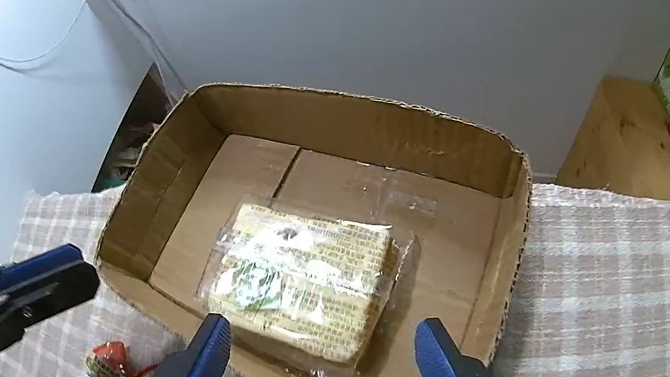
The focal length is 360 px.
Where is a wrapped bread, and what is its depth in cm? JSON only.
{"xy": [304, 279], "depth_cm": 19.6}
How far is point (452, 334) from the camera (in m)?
0.19
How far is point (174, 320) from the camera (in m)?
0.20
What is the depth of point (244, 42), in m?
0.61
